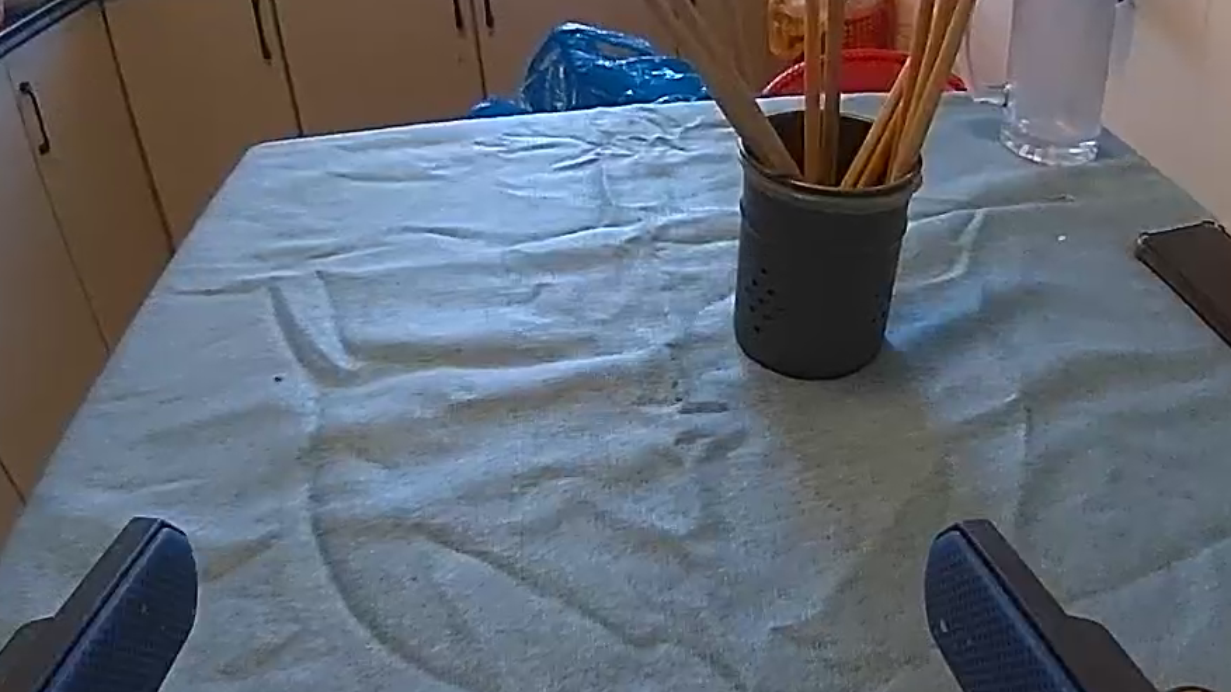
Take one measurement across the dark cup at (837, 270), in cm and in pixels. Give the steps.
Actual size ≈ 7.1 cm
Opposite edges: (738, 265), (896, 274)
Apparent size = √((896 − 738)² + (274 − 265)²) = 158 px
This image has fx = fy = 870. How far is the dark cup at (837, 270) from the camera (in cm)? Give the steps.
Distance from the camera = focal length × actual size ÷ apparent size = 870 × 7.1 ÷ 158 = 39.1 cm
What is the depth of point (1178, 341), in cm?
37.3
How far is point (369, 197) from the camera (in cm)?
57.8
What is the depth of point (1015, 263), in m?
0.45
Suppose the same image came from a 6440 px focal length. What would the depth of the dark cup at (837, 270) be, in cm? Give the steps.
Distance from the camera = focal length × actual size ÷ apparent size = 6440 × 7.1 ÷ 158 = 289.4 cm
